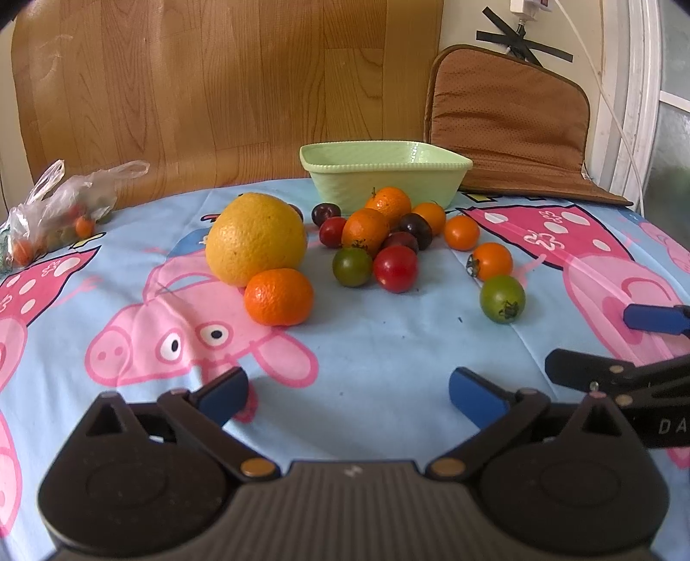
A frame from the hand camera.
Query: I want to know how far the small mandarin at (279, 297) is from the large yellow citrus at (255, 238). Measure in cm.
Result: The distance is about 3.8 centimetres.
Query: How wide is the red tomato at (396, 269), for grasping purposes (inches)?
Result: About 1.1 inches, judging by the image.
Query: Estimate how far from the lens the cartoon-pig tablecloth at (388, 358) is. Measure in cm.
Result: 16.4 centimetres from the camera.
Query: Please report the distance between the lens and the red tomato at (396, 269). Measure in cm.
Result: The depth is 19.4 centimetres.
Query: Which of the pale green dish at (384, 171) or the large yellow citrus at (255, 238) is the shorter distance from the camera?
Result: I'd say the large yellow citrus.
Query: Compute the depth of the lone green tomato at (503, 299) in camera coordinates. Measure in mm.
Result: The lone green tomato at (503, 299) sits about 170 millimetres away.
